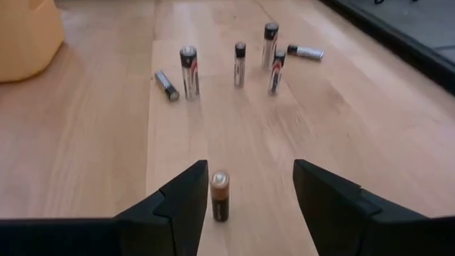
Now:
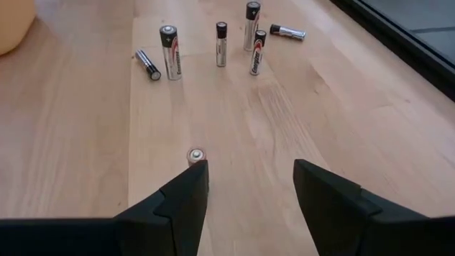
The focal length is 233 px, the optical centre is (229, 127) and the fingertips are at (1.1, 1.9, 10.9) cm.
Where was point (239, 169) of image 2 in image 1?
[260, 192]
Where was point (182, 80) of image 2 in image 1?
[200, 100]
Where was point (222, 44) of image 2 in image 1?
[241, 64]
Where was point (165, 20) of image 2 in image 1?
[184, 42]
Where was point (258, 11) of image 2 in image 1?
[276, 32]
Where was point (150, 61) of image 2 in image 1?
[169, 82]
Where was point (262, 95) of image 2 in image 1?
[281, 115]
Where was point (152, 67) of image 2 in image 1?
[170, 88]
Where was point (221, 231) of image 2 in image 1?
out of view
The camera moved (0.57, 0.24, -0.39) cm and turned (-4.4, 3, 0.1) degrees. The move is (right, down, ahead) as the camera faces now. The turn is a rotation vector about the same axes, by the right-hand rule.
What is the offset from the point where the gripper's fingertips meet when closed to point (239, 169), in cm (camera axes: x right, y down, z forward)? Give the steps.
Same point in image 1: (260, 192)
Lens distortion: small
With the camera's turn undone = (260, 192) rotated by (4.4, -3, -0.1) degrees = (247, 173)
Parallax in x = 247 − 239 = 8 px, too small to triangulate
Estimated depth ≈ 16.4 cm
Right of the camera = (x − centre x) × depth ÷ focal length = (239 − 229) × 16.4 ÷ 233 = 0.7 cm
Down from the camera = (y − centre y) × depth ÷ focal length = (169 − 127) × 16.4 ÷ 233 = 3.0 cm
Offset = (right, down, depth) − fingertips = (0.7, 3.0, 16.4) − (1.1, 1.9, 10.9) = (-0.4, 1.1, 5.5) cm
Would closing now pinch that exact spot? no
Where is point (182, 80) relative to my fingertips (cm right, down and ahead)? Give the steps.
Same point in image 1: (200, 100)
Lens distortion: small
With the camera's turn undone = (200, 100) rotated by (4.4, -3, -0.1) degrees = (187, 81)
Parallax in x = 187 − 182 = 5 px, too small to triangulate
Estimated depth ≈ 22.4 cm
Right of the camera = (x − centre x) × depth ÷ focal length = (182 − 229) × 22.4 ÷ 233 = -4.5 cm
Down from the camera = (y − centre y) × depth ÷ focal length = (80 − 127) × 22.4 ÷ 233 = -4.5 cm
Offset = (right, down, depth) − fingertips = (-4.5, -4.5, 22.4) − (1.1, 1.9, 10.9) = (-5.6, -6.4, 11.5) cm
Would closing now pinch that exact spot? no
